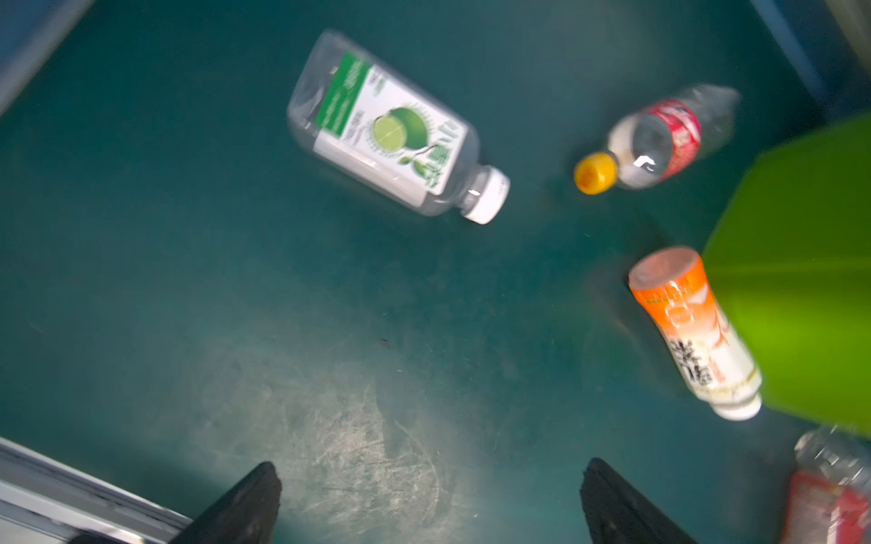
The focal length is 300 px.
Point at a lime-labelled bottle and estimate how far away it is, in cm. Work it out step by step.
Location: (367, 121)
Edge pixels: (300, 76), (500, 207)
Span in pixels = sqrt((500 - 300)^2 + (207 - 76)^2) = 239 px
Actual span: about 15.7 cm
Depth = focal length * actual span / span in pixels = 300 * 15.7 / 239 = 19.7 cm
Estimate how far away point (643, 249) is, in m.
0.321
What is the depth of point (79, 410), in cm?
20.0
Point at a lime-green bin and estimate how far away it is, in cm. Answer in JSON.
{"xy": [787, 252], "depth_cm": 26.7}
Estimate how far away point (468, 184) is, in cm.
22.9
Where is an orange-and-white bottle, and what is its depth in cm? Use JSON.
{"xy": [669, 286], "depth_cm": 26.2}
